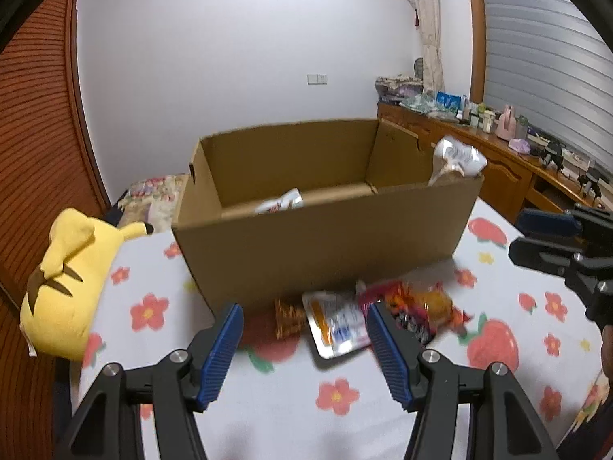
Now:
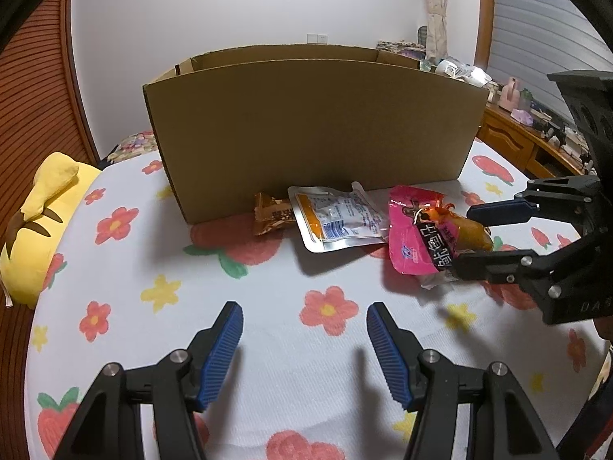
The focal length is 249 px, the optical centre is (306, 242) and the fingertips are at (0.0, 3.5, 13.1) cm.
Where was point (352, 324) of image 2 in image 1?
[354, 406]
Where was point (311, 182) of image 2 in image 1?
[322, 285]
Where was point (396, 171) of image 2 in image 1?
[396, 261]
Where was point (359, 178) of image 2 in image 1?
[363, 274]
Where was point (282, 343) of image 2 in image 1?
[303, 422]
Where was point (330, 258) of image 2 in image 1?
[338, 358]
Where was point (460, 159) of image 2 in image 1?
[454, 241]
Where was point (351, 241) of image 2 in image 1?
[354, 342]
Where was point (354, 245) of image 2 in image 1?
[357, 347]
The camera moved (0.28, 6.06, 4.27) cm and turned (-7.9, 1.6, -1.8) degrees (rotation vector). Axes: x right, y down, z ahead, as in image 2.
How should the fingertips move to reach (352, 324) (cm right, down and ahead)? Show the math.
Match in image 1: (354, 406)
Lens distortion: too large to triangulate
Depth ≈ 14.3 cm
Right of the camera ≈ 2.8 cm
Down from the camera ≈ 4.9 cm
Offset = (right, down, depth) - fingertips = (2.8, 4.9, 14.3) - (0.0, 3.5, 13.1) = (2.8, 1.4, 1.2) cm
Between the fingers? maybe
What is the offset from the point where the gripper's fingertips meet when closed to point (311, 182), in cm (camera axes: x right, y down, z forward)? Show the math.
Match in image 1: (322, 285)
Lens distortion: small
Without the rotation = (322, 285) rotated by (7.9, -1.6, 1.8) degrees = (314, 251)
Disparity in y = 251 - 182 = 69 px
Pixels from centre = 251 - 242 = 9 px
Depth = (focal length × move down - pixels from centre × move ahead) / disparity = (249 × 6.06 - 9 × 4.27) / 69 = (1508.94 - 38.43) / 69 = 1470.51 / 69 = 21.3 cm
Right of the camera = (x - centre x) × depth / focal length = (311 - 306) × 21.3 / 249 = 0.4 cm
Down from the camera = (y - centre y) × depth / focal length = (182 - 242) × 21.3 / 249 = -5.1 cm
Offset = (right, down, depth) - fingertips = (0.4, -5.1, 21.3) - (0.0, 3.5, 13.1) = (0.4, -8.6, 8.2) cm
Between the fingers? no
